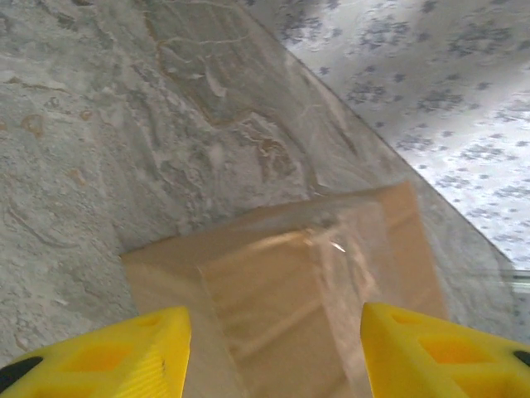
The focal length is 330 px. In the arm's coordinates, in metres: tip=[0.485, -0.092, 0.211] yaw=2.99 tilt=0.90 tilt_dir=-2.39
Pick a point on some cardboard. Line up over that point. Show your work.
Cardboard: pixel (275, 283)
Where the gripper would land: (225, 312)
Gap right in the image ~ 0.020 m
Gap up in the image ~ 0.009 m
Image right, in the arm's axes = (cos(yaw), sin(yaw)) = (cos(2.99), sin(2.99)) = (-0.989, 0.151)
Image up, in the arm's axes = (-sin(yaw), cos(yaw)) = (-0.151, -0.989)
Move = gap right * image right + gap up * image up = 0.020 * (-0.989, 0.151) + 0.009 * (-0.151, -0.989) = (-0.021, -0.006) m
New position = tip + move = (0.485, -0.092) + (-0.021, -0.006) = (0.464, -0.098) m
Length of the move = sqrt((-0.021)**2 + (-0.006)**2) = 0.022 m
Lined up already (within 0.02 m)? 0.022 >= 0.02, so no
